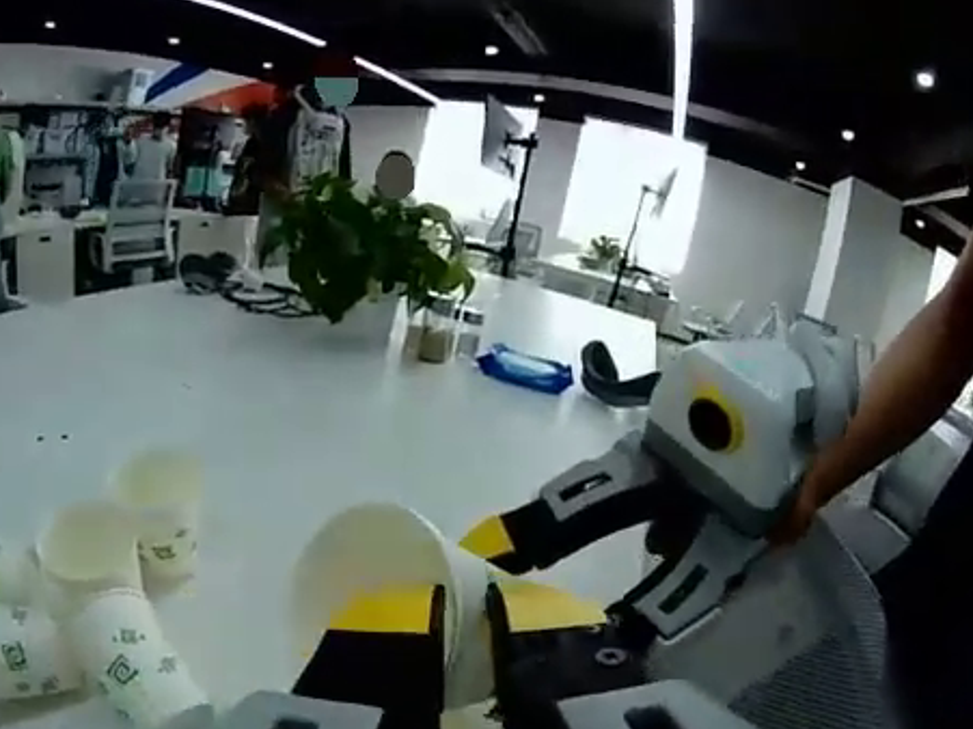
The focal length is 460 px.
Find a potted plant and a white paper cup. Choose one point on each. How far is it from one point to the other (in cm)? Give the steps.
Potted plant: pixel (357, 249), depth ≈ 70.7 cm
White paper cup: pixel (156, 486), depth ≈ 26.3 cm
Offset in the image plane ≈ 28.0 cm
Depth offset = 70.7 - 26.3 = 44.4 cm
Distance = sqrt(offset in the image plane^2 + depth offset^2) = sqrt(28.0^2 + 44.4^2) = 52.5 cm
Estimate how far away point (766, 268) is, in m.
4.603
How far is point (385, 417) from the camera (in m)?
0.607
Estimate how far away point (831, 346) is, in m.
0.142
